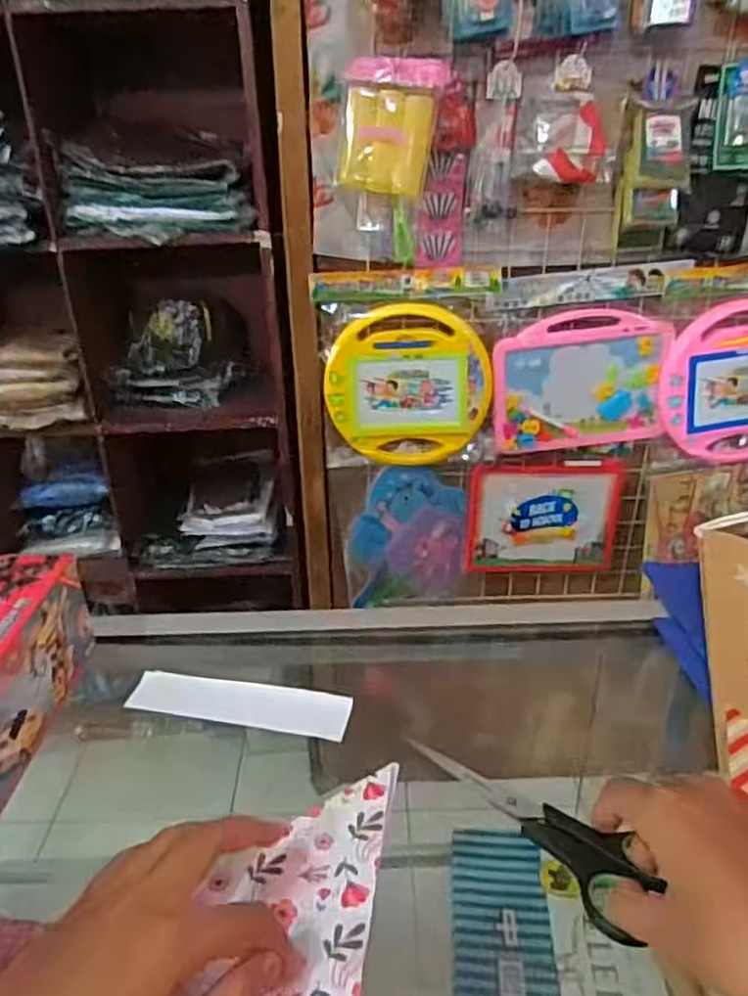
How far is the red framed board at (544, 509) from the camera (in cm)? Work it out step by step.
Edge pixels: (466, 515), (618, 515)
Physical size ≈ 29.1 cm
Size in the image = 618 - 466 = 152 px
Focal length ≈ 710 px
Distance from the camera = focal length * physical size / size in the image = 710 * 29.1 / 152 = 135.9 cm
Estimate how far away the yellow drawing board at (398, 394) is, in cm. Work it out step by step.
Edge pixels: (322, 383), (493, 383)
Physical size ≈ 29.4 cm
Size in the image = 493 - 322 = 171 px
Distance from the camera = focal length * physical size / size in the image = 710 * 29.4 / 171 = 122.1 cm
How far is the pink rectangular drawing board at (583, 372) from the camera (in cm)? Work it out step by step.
Edge pixels: (492, 359), (664, 359)
Physical size ≈ 29.6 cm
Size in the image = 664 - 492 = 172 px
Distance from the camera = focal length * physical size / size in the image = 710 * 29.6 / 172 = 122.2 cm
